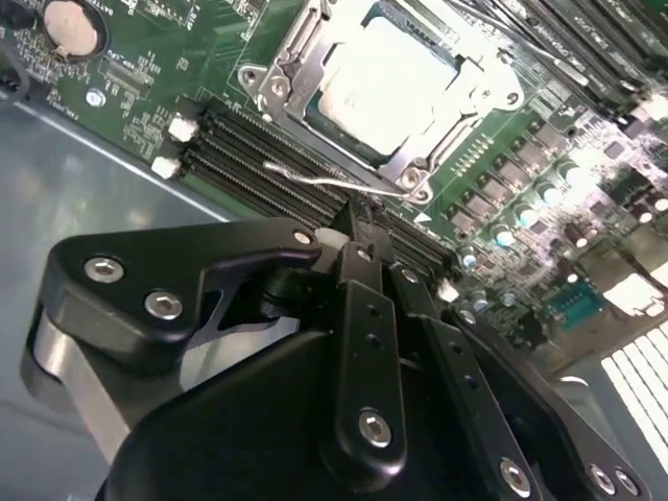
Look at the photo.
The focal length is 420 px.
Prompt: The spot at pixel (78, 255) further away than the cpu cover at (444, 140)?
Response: No

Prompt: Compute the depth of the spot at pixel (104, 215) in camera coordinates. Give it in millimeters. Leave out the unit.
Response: 200

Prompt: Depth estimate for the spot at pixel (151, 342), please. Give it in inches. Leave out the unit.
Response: 2.6

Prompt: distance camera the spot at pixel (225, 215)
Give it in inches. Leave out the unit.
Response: 8.1

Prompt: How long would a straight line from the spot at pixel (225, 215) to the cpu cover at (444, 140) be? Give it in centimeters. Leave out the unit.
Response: 10.9

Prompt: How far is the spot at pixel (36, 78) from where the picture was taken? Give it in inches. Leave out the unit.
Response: 6.9

